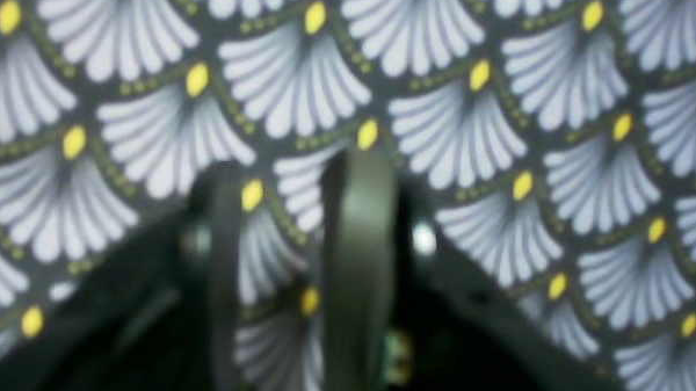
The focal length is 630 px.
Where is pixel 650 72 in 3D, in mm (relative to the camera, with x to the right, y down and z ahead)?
(70, -28, 157)

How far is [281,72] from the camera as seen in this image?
0.14 m

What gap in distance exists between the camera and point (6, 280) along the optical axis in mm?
129

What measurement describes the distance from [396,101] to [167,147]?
0.171 feet

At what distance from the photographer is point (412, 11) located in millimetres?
145

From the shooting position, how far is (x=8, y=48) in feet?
0.41

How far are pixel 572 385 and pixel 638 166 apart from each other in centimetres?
10.6

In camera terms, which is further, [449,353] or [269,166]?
[269,166]

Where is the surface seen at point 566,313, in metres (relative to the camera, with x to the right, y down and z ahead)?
(0.054, 0.030, 0.161)

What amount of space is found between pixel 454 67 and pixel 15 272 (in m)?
0.11

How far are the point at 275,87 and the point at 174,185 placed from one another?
0.101 feet

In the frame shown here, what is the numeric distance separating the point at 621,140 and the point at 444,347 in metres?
0.10

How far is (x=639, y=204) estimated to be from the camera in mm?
162

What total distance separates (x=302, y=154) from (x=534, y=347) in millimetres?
80

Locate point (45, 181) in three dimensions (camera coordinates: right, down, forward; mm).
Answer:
(-65, -3, 130)

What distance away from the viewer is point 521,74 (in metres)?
0.15

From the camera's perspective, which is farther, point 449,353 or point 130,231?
point 130,231

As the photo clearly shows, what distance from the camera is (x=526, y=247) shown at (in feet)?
0.51

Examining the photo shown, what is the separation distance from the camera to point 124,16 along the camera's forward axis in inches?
5.16

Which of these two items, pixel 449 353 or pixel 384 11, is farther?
pixel 384 11

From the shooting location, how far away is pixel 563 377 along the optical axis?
6.9 centimetres
